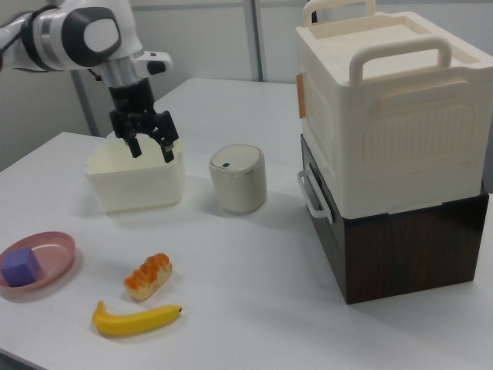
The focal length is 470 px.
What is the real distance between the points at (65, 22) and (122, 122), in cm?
27.6
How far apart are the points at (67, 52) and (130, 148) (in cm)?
28.0
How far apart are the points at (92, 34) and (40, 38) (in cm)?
8.3
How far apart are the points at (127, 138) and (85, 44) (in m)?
0.260
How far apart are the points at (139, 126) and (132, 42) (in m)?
0.156
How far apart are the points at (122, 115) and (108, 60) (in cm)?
13.2
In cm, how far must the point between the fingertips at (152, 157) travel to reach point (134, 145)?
5.0
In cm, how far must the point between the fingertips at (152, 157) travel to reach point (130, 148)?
5.1
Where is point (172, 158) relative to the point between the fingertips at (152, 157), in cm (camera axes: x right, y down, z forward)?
4.5, 0.3, -3.2
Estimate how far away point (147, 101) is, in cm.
87.6
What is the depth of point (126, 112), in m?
0.871
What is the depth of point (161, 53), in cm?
87.5
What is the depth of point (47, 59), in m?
0.750
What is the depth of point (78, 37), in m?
0.714
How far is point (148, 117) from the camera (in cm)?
88.5
